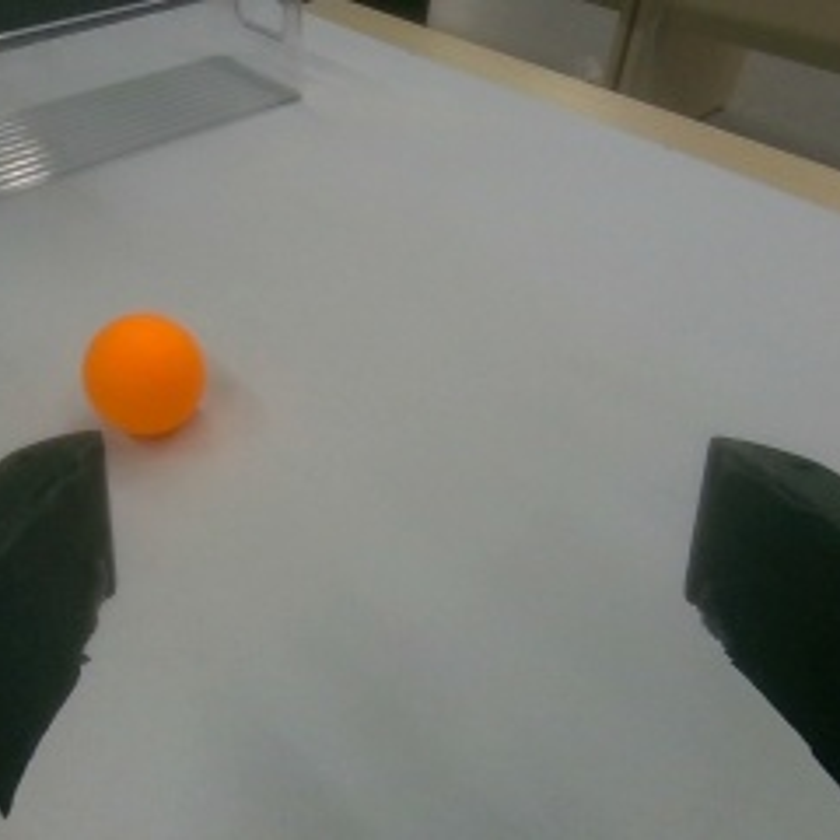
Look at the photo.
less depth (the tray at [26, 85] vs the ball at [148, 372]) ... the ball
